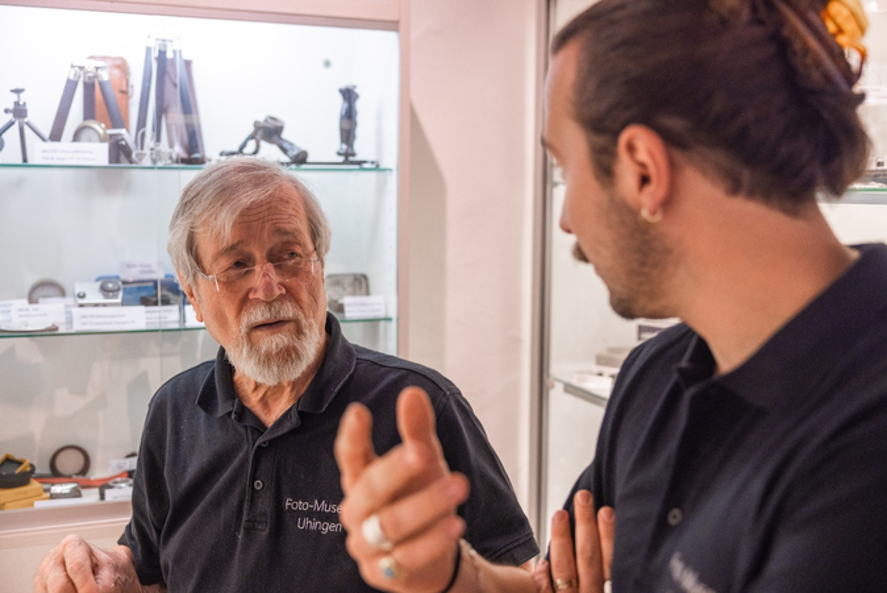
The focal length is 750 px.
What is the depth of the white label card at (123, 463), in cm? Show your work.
Edge pixels: (109, 467), (136, 463)
Real span ≈ 9.3 cm
Span in the image = √((136 − 109)² + (467 − 463)²) = 27 px
Distance = focal length × real span ÷ span in the image = 750 × 9.3 ÷ 27 = 258.3 cm
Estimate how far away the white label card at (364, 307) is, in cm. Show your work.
Edge pixels: (343, 307), (386, 306)
Real span ≈ 14.6 cm
Span in the image = √((386 − 343)² + (307 − 306)²) = 43 px
Distance = focal length × real span ÷ span in the image = 750 × 14.6 ÷ 43 = 254.7 cm
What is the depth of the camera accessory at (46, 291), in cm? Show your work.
Edge pixels: (27, 297), (64, 289)
Real span ≈ 12.4 cm
Span in the image = √((64 − 27)² + (297 − 289)²) = 38 px
Distance = focal length × real span ÷ span in the image = 750 × 12.4 ÷ 38 = 244.7 cm
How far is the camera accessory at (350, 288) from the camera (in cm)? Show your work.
Edge pixels: (326, 292), (369, 292)
Real span ≈ 15.0 cm
Span in the image = 369 − 326 = 43 px
Distance = focal length × real span ÷ span in the image = 750 × 15.0 ÷ 43 = 261.6 cm
